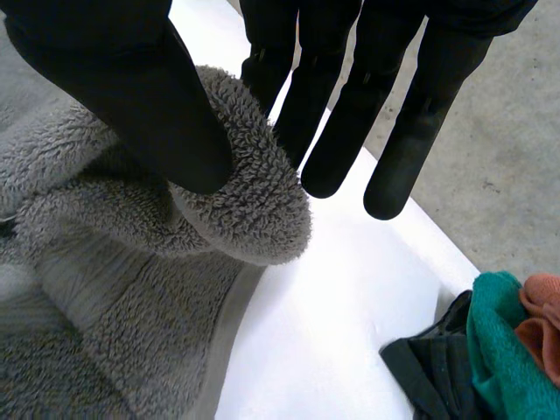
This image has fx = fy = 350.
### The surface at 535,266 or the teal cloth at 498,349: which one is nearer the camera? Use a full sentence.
Comparing the surface at 535,266 with the teal cloth at 498,349, the nearer to the camera is the teal cloth at 498,349.

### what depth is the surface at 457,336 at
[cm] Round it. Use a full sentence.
The distance from the camera to the surface at 457,336 is 27 cm.

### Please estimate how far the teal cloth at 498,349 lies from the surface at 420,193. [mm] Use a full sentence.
Taking depth into account, the teal cloth at 498,349 and the surface at 420,193 are 391 mm apart.

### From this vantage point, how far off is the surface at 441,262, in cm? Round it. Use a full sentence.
The surface at 441,262 is at a depth of 51 cm.

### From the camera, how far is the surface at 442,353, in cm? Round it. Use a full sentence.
From the lens, the surface at 442,353 is about 27 cm away.

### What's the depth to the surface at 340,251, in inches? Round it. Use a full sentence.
The surface at 340,251 lies at roughly 14 in from the camera.

